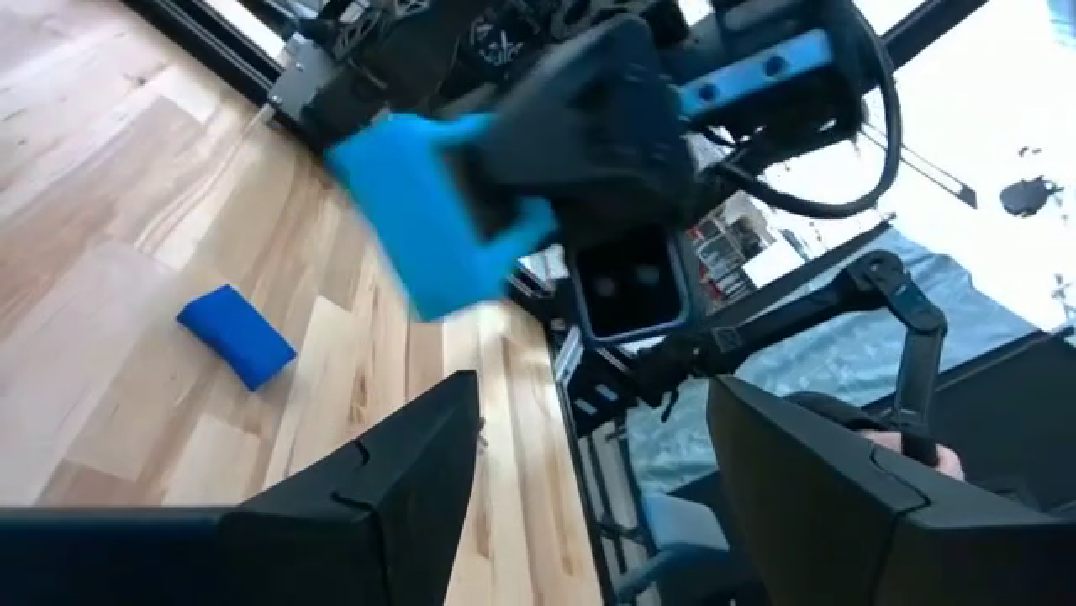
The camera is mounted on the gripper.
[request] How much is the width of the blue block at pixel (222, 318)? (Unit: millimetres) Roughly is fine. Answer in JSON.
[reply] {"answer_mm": 32}
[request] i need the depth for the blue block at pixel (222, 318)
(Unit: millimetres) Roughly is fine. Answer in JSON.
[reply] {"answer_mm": 320}
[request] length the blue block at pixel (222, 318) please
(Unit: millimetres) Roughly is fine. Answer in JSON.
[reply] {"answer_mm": 62}
